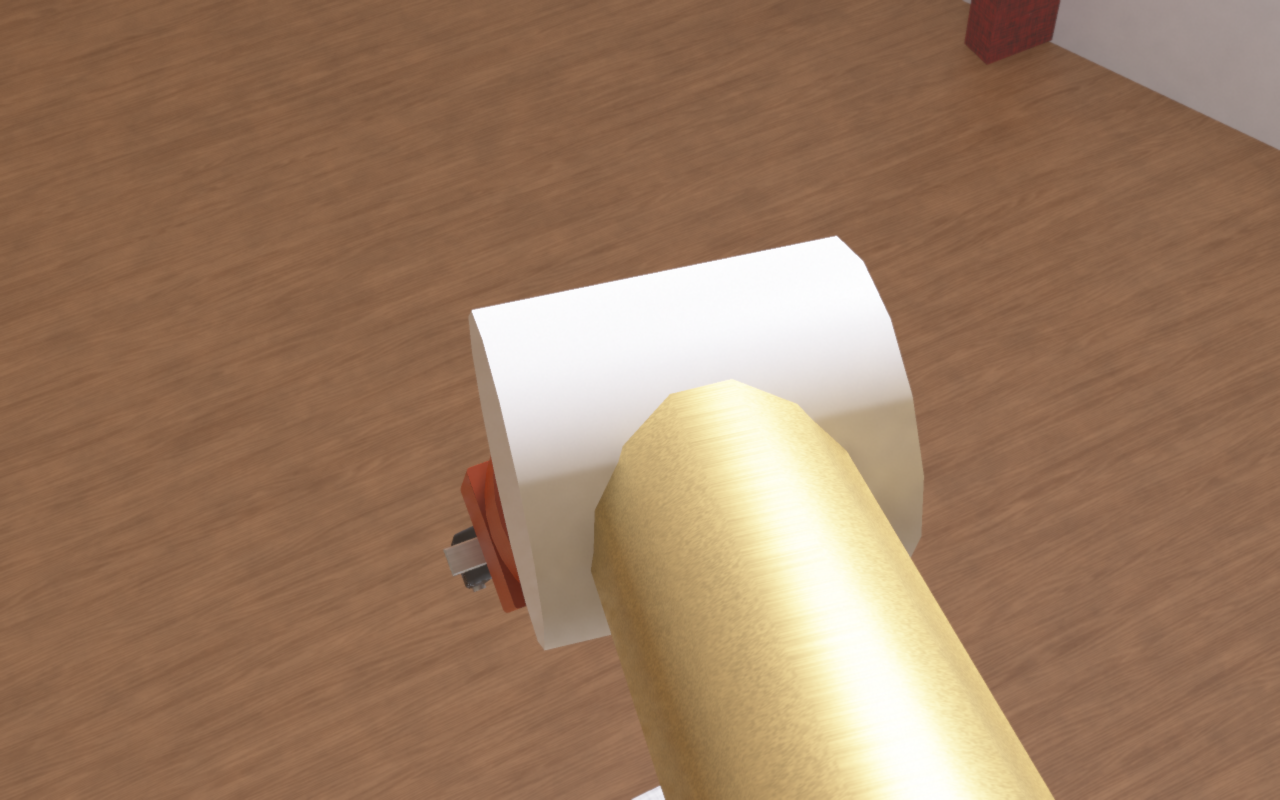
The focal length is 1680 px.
Q: What is the distance between the camera and the spot at pixel 700,311, in centimeters?
A: 32 centimetres
Q: how far is the spot at pixel 700,311 from the spot at pixel 1125,755 in real life
In centimeters, please.
A: 158 centimetres
Q: In terms of depth, which comes first from the camera: the spot at pixel 1161,40 or the spot at pixel 1125,755?
A: the spot at pixel 1125,755
Q: I'd like the distance from the camera to the spot at pixel 240,167. In centimeters, please.
A: 237 centimetres
Q: Camera-wise, the spot at pixel 638,708 or the spot at pixel 122,21, which is closer?
A: the spot at pixel 638,708
Q: Depth reading at the spot at pixel 692,411, in centimeters?
A: 30 centimetres
